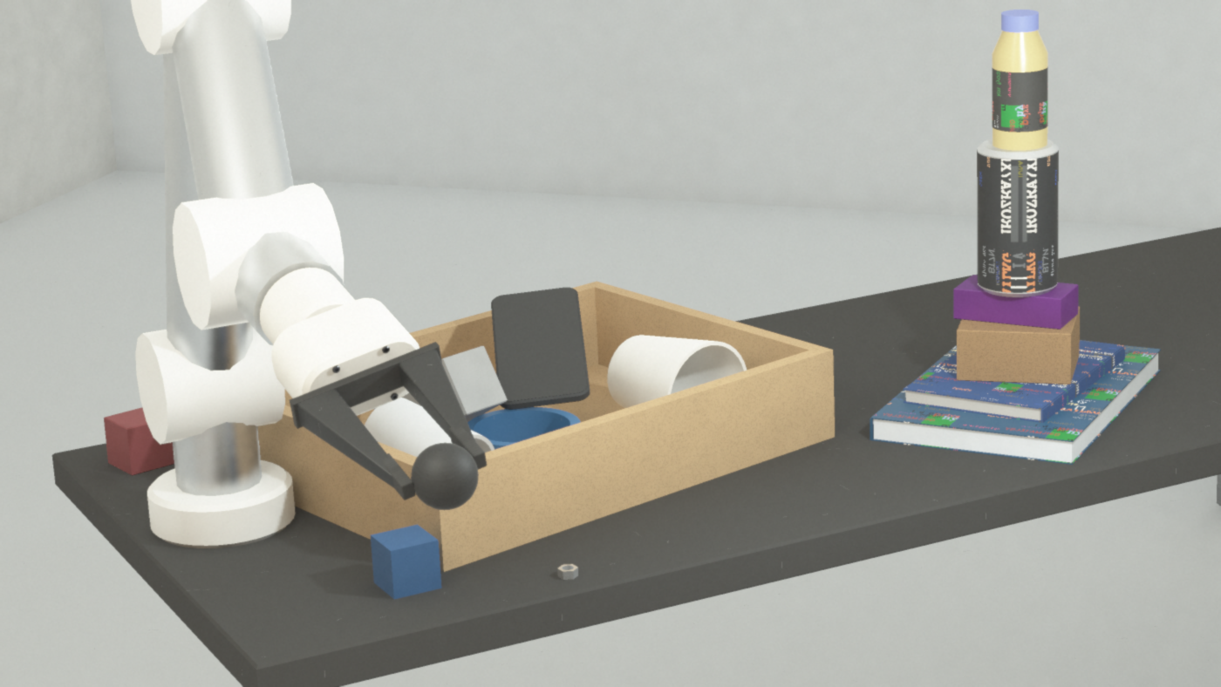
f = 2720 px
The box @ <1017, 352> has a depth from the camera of 2.23m.
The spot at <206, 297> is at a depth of 1.77m.
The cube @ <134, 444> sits 2.21m from the camera.
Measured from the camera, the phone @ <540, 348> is 2.22m away.
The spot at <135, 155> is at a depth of 6.31m.
